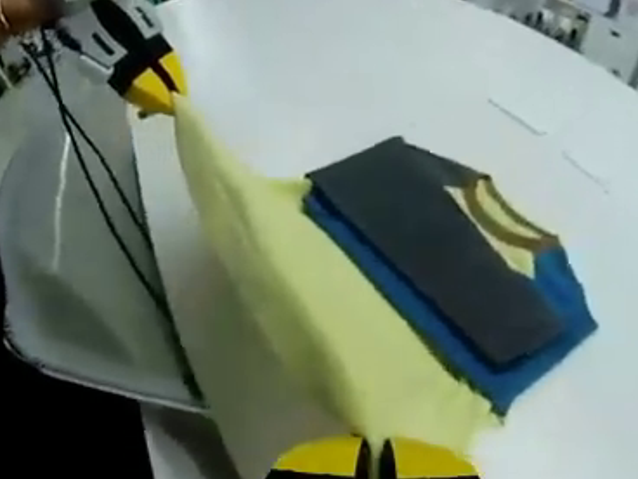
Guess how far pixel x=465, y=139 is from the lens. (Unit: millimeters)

488 mm

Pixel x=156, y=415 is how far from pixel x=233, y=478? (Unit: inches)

3.3 in

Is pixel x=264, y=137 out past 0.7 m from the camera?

no

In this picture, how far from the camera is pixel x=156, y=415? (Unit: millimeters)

270 mm

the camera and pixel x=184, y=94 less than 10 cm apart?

no

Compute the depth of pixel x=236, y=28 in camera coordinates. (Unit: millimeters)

890 mm

